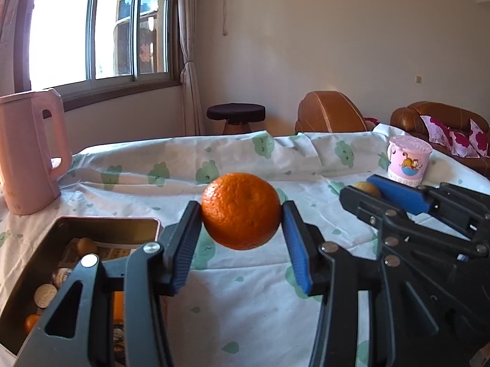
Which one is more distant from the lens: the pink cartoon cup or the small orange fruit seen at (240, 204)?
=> the pink cartoon cup
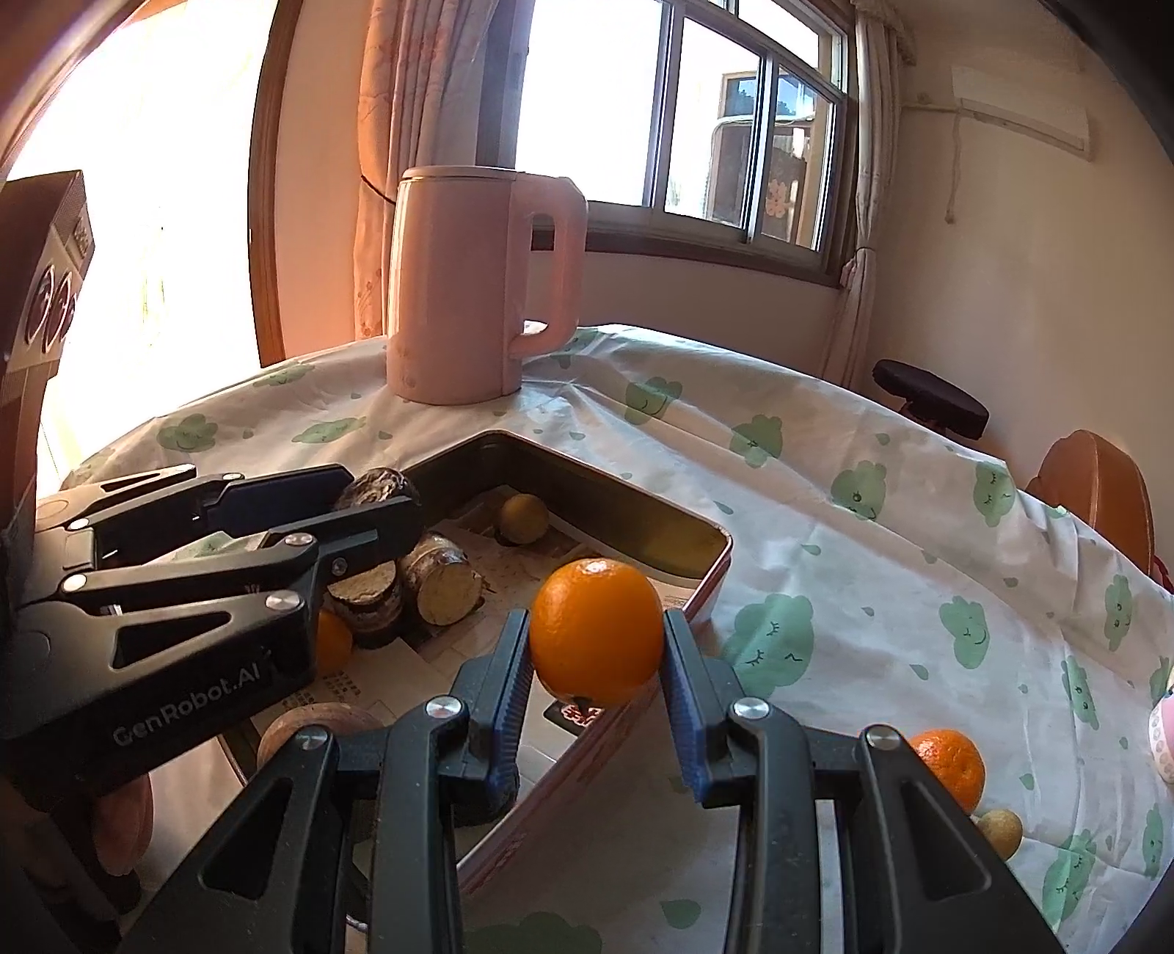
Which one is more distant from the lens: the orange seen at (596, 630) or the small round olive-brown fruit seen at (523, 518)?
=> the small round olive-brown fruit
